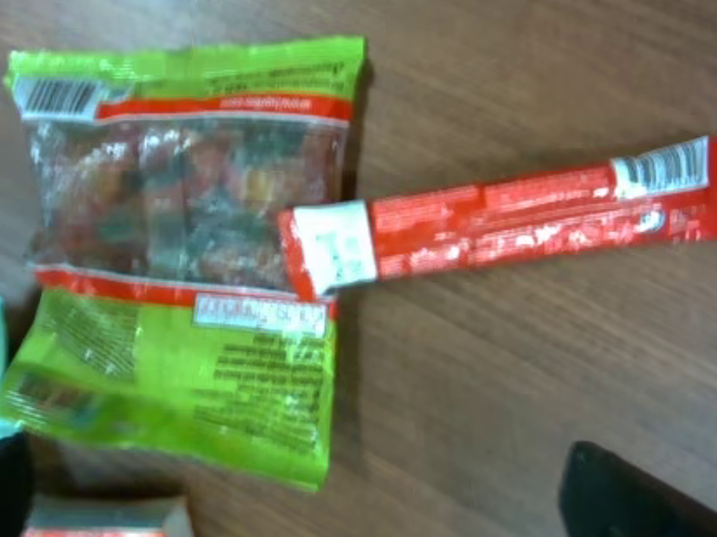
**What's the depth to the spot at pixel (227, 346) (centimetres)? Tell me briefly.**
Roughly 21.0 cm from the viewpoint.

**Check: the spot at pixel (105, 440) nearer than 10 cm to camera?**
No.

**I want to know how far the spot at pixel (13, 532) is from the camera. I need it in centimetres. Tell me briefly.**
I'd say 8.4 cm.

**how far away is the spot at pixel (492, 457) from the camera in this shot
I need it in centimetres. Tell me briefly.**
Approximately 23.3 cm.

